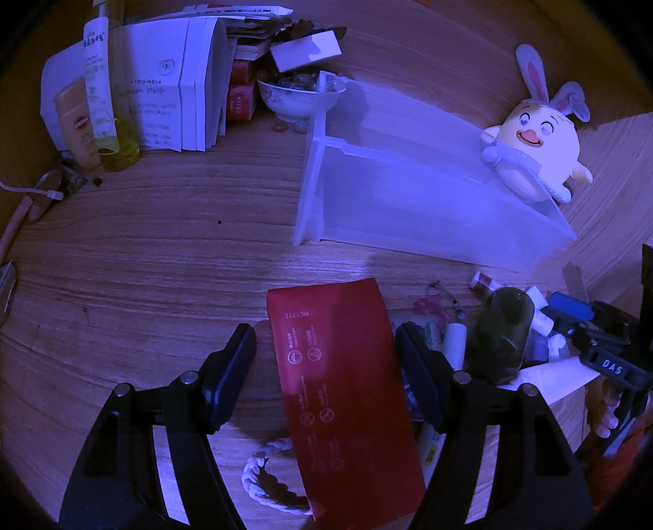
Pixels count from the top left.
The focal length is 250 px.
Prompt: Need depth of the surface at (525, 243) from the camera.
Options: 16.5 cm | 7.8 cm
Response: 16.5 cm

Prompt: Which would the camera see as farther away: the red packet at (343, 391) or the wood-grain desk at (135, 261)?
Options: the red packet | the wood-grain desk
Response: the wood-grain desk

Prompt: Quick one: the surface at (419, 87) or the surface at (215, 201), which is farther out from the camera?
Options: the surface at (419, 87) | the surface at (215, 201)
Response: the surface at (419, 87)

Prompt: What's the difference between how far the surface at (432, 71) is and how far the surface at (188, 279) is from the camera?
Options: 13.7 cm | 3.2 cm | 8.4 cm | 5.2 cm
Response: 13.7 cm

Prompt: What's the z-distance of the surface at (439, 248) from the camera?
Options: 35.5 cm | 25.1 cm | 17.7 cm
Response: 17.7 cm

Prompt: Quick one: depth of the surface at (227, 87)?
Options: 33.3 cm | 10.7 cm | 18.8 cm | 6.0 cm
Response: 18.8 cm

